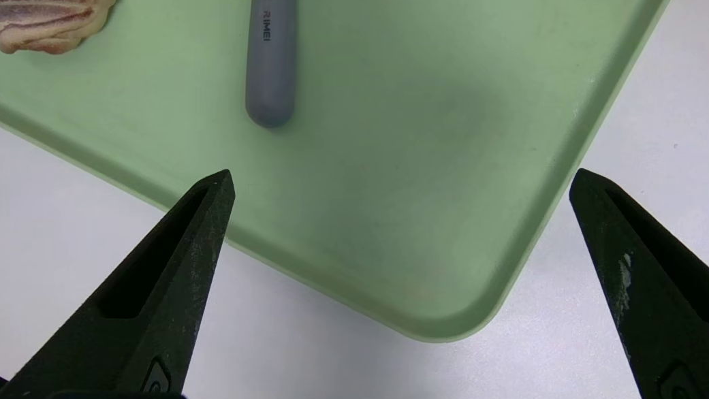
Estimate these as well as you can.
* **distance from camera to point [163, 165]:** 237 mm.
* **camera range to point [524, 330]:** 224 mm.
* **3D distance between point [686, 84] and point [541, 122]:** 70 mm.
